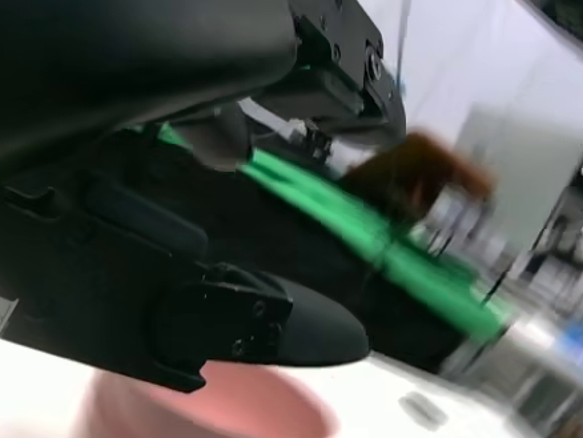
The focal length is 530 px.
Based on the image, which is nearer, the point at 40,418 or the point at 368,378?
the point at 40,418

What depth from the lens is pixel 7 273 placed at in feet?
0.290

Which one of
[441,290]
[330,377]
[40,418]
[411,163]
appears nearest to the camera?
[40,418]

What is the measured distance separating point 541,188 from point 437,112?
0.942m

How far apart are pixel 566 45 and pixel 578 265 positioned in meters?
1.290

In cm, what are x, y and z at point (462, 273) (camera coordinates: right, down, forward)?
(41.0, 13.1, 125.6)

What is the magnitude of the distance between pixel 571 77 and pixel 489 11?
50.6 cm

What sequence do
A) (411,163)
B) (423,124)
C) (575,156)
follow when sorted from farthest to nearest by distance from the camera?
(423,124) > (575,156) > (411,163)

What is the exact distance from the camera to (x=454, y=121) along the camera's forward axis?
2294mm

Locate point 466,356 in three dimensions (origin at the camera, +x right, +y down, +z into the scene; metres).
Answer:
(0.366, 0.287, 1.096)

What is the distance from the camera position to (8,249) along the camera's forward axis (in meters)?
0.088

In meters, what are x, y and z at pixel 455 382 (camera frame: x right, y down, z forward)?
(0.348, 0.347, 1.112)

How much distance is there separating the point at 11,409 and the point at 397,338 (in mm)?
851

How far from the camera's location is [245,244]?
3.041 ft

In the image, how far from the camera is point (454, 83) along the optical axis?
7.348 ft

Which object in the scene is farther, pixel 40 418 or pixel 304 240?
pixel 304 240

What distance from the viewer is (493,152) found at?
1.621m

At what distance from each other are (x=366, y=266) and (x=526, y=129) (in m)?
0.863

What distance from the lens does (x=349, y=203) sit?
1.200 meters

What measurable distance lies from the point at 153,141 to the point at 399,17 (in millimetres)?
1686

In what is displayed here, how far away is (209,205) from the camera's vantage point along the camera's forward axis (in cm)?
89.1

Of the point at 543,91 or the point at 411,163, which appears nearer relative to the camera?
the point at 411,163

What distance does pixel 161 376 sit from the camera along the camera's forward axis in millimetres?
109
